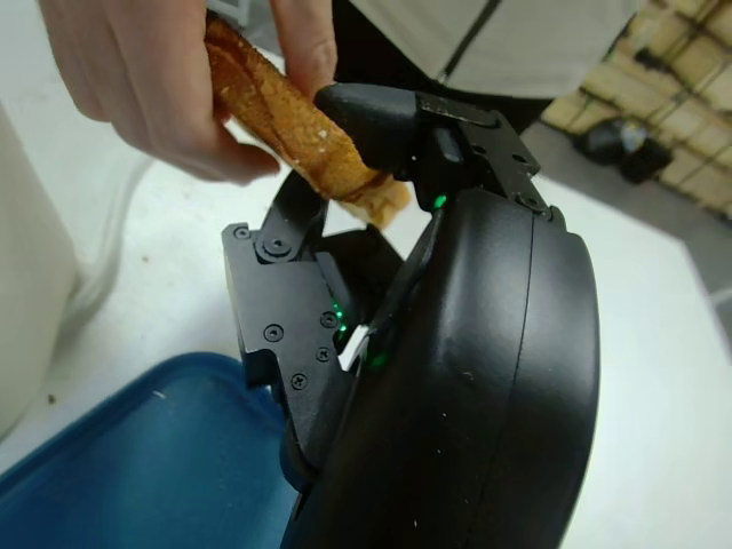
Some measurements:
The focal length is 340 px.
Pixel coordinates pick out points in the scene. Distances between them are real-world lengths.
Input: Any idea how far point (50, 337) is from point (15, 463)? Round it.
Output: 0.05 m.
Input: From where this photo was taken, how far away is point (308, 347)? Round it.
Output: 0.07 m.
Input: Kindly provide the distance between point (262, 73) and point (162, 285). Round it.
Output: 0.16 m.
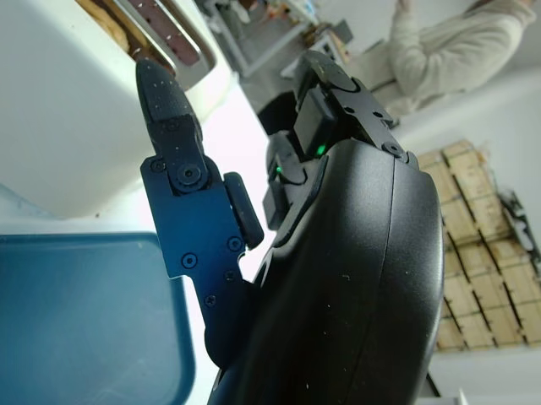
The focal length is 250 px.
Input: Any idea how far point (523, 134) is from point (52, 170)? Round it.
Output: 3.81 m.
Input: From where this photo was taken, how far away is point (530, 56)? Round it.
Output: 2.54 m.
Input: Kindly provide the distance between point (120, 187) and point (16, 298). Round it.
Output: 0.10 m.
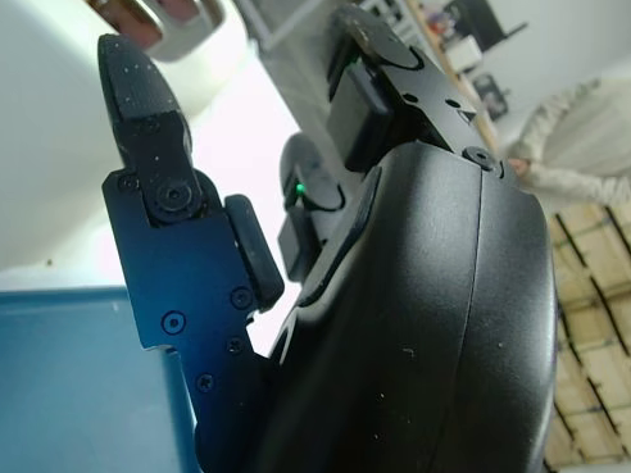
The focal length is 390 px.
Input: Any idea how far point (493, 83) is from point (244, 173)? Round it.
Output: 3.62 m.
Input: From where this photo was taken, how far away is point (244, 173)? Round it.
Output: 0.43 m.
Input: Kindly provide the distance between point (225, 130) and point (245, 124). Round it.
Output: 0.05 m.
